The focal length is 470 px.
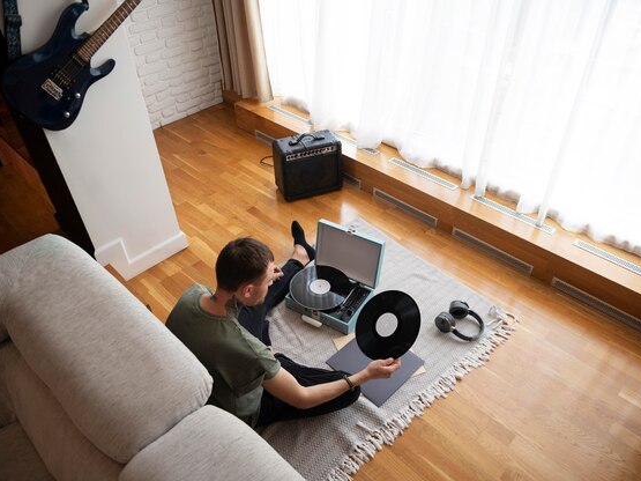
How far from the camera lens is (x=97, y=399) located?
41.5 inches

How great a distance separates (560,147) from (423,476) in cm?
149

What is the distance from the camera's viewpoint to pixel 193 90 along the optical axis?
3.68 metres

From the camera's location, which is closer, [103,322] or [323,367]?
[103,322]

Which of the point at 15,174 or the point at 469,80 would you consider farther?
the point at 15,174

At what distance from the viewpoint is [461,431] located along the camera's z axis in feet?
5.59

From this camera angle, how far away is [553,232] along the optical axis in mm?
2292

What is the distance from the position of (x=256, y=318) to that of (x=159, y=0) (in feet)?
8.00

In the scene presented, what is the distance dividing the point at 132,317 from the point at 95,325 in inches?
3.5

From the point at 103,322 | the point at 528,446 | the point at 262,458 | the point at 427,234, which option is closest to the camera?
the point at 262,458

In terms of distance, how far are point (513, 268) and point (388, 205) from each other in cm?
79

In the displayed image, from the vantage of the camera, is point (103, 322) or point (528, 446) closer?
point (103, 322)

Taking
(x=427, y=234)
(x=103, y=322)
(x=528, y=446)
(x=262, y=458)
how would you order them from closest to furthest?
(x=262, y=458) < (x=103, y=322) < (x=528, y=446) < (x=427, y=234)

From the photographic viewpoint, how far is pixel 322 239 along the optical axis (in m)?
2.11

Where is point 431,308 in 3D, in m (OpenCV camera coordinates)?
(0.51, 0.31, 2.16)

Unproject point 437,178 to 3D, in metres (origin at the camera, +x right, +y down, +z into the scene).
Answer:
(0.67, -0.35, 2.70)

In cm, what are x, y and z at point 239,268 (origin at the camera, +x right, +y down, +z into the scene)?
(-23, 8, 134)

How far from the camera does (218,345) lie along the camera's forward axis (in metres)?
1.34

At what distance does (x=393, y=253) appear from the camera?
244 cm

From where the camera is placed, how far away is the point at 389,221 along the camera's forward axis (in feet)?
8.77

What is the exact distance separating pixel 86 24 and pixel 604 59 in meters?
2.00

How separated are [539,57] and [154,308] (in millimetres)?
2035

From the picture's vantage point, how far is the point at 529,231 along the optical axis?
2305 mm
